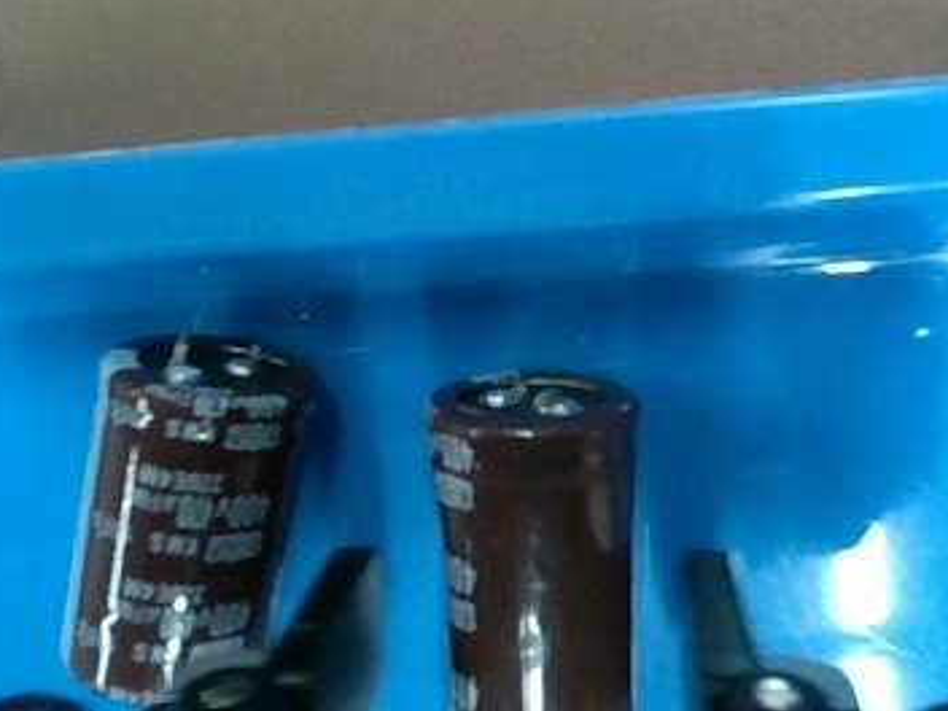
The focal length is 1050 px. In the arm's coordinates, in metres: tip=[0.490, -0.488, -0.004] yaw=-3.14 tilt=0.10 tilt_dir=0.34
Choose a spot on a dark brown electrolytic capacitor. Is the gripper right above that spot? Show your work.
Dark brown electrolytic capacitor: pixel (531, 615)
Where the gripper would land: (527, 643)
Error right in the image ≈ 0.006 m
Error up in the image ≈ 0.022 m
Image right, in the arm's axes = (cos(yaw), sin(yaw)) = (cos(-3.14), sin(-3.14)) = (-1.000, -0.002)
Image up, in the arm's axes = (-sin(yaw), cos(yaw)) = (0.002, -1.000)
Move = error right × image right + error up × image up = 0.006 × (-1.000, -0.002) + 0.022 × (0.002, -1.000) = (-0.006, -0.022) m
New position = tip + move = (0.490, -0.488) + (-0.006, -0.022) = (0.484, -0.510) m
Length of the move = √((-0.006)² + (-0.022)²) = 0.023 m
Lined up (within 0.02 m)? 0.023 ≥ 0.02, so no
